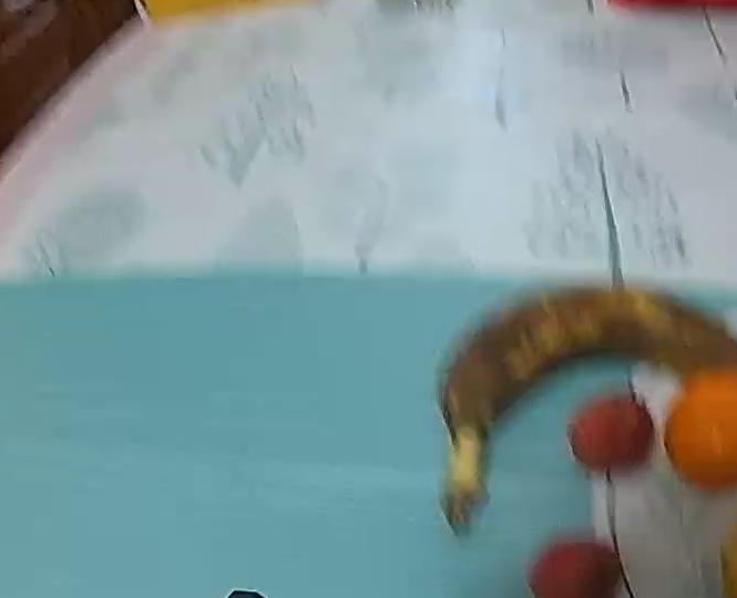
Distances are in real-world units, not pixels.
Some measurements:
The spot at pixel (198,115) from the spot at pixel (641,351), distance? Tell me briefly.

Close to 367 mm.

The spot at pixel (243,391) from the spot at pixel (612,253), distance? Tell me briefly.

Close to 192 mm.

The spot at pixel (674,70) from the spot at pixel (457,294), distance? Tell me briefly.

Close to 264 mm.

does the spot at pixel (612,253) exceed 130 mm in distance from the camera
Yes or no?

Yes.

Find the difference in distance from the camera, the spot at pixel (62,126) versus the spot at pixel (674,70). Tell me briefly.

Around 101 mm, I think.

